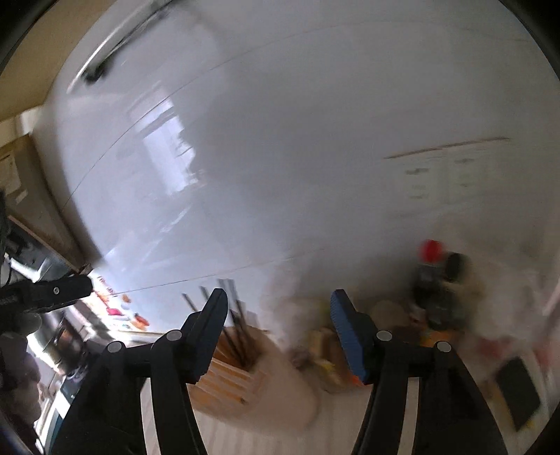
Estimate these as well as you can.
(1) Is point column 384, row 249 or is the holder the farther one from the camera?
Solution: Point column 384, row 249 is more distant.
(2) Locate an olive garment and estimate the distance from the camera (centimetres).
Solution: I can't find the olive garment in this picture.
